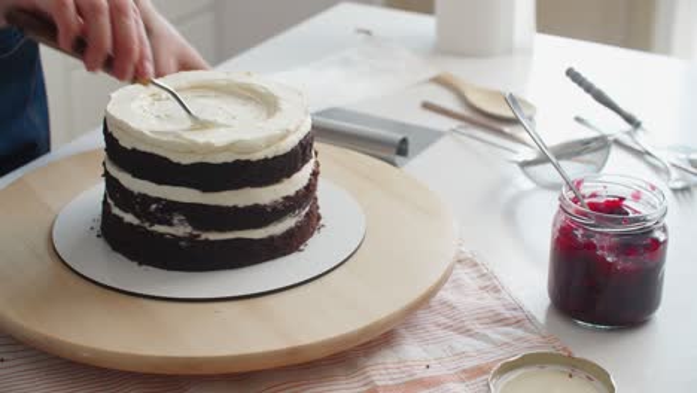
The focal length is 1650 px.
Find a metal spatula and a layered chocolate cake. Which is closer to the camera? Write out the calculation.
Metal spatula: pixel (79, 46), depth ≈ 130.8 cm
Layered chocolate cake: pixel (209, 173), depth ≈ 117.7 cm
Comparison: 117.7 < 130.8
Closer to the camera: layered chocolate cake
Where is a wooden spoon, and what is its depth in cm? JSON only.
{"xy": [483, 97], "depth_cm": 156.7}
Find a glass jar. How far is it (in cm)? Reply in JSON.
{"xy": [609, 252], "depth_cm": 114.7}
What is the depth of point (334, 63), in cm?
166.9
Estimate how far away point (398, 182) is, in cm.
133.6
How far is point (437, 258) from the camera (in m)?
1.21
